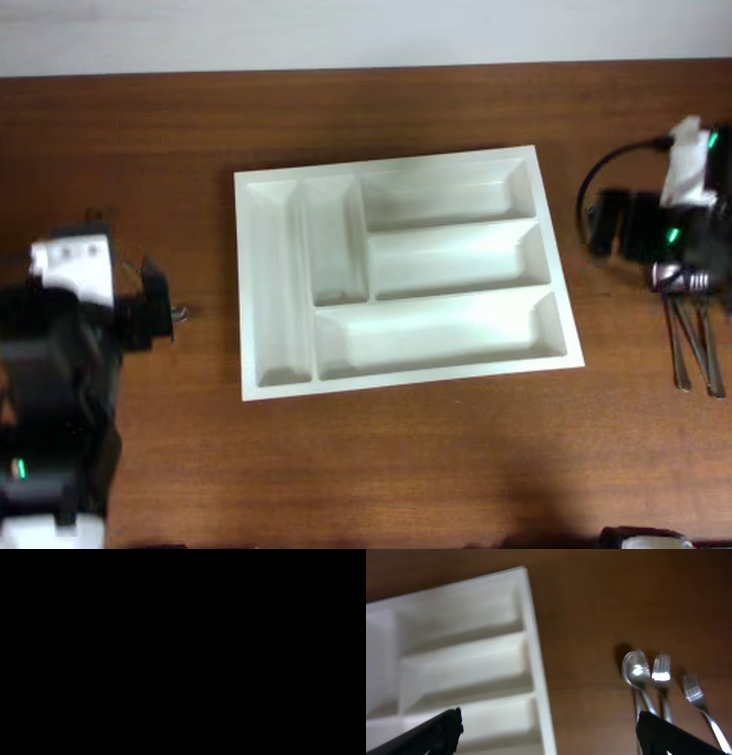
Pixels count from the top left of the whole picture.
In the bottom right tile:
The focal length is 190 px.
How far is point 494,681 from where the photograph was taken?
1.163 feet

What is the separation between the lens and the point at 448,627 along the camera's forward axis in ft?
1.247

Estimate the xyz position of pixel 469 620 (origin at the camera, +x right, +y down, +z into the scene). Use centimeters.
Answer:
(-15.9, -6.3, 37.8)

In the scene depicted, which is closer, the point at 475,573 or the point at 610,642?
the point at 610,642

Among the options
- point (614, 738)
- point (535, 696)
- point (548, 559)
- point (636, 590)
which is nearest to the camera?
point (535, 696)

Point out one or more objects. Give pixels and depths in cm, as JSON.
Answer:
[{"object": "spoon", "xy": [636, 670], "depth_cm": 31.5}]

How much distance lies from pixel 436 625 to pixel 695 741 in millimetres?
434

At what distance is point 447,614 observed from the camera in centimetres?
38.2

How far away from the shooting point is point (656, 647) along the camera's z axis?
33.4 centimetres

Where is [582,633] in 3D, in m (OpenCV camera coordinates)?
(0.067, -0.033, 0.354)

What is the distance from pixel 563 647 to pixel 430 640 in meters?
0.270

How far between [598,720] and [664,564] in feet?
1.053

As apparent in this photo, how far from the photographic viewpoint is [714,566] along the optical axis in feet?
1.125

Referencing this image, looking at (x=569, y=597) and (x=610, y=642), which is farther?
(x=569, y=597)

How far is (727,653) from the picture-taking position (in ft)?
1.045

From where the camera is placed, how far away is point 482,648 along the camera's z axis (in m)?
0.344

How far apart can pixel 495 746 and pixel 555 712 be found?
126mm

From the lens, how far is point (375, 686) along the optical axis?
35.6cm
